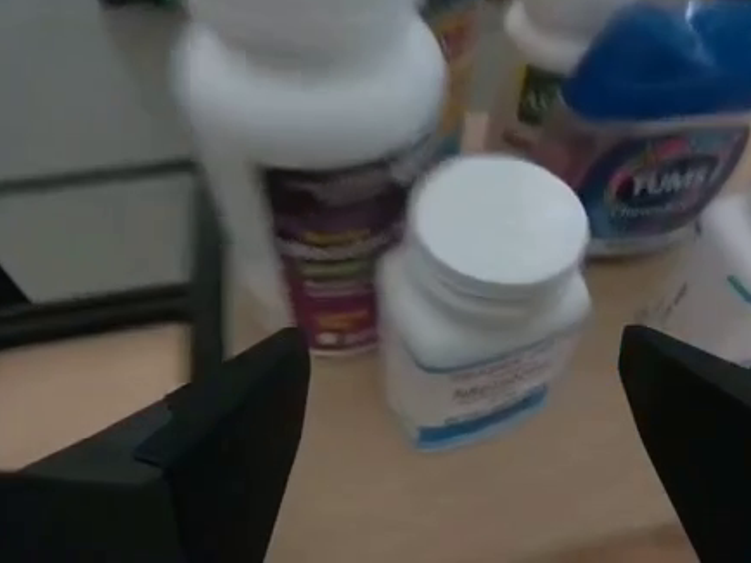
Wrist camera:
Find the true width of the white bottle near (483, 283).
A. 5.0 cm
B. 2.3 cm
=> A.
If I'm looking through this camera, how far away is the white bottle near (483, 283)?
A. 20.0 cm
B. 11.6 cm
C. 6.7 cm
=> B.
